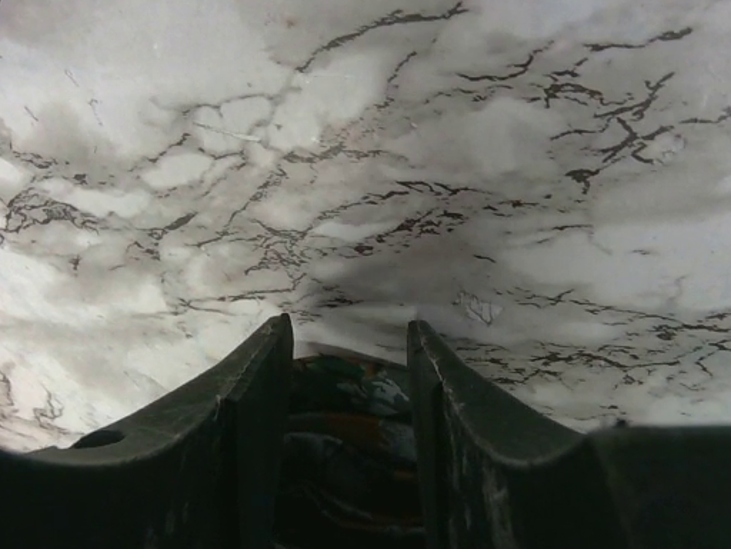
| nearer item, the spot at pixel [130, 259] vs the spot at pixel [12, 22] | spot at pixel [12, 22] |
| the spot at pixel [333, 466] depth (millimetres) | 173 |
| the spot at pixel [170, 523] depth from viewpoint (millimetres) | 63 |
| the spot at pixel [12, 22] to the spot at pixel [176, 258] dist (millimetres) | 72 |
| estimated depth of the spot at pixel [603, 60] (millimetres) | 98 |
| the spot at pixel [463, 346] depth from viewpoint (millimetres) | 149 |
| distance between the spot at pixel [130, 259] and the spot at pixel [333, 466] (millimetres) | 89 |
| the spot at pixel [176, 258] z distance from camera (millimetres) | 166 |
